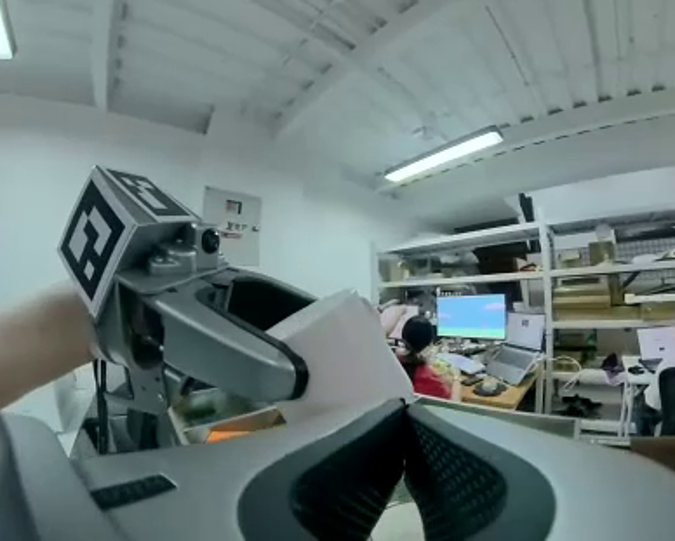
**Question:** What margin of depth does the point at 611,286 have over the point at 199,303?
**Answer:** 1.14 m.

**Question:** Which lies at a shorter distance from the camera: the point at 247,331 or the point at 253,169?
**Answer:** The point at 247,331.

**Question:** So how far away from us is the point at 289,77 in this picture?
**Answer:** 1.75 m.

